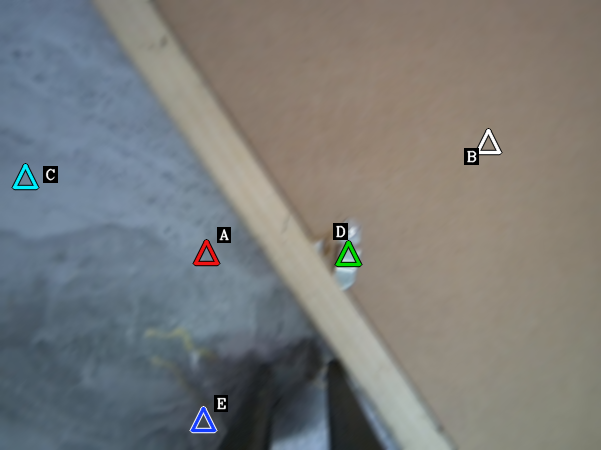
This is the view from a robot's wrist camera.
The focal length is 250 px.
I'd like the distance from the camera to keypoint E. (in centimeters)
Roughly 9.2 cm
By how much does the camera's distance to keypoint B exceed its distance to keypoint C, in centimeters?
Roughly 2.9 cm
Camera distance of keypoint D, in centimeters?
Roughly 10.4 cm
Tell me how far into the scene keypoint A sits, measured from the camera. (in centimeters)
Roughly 9.7 cm
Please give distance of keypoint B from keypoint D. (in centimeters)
Roughly 8.1 cm
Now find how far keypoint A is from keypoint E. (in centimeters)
Roughly 5.8 cm
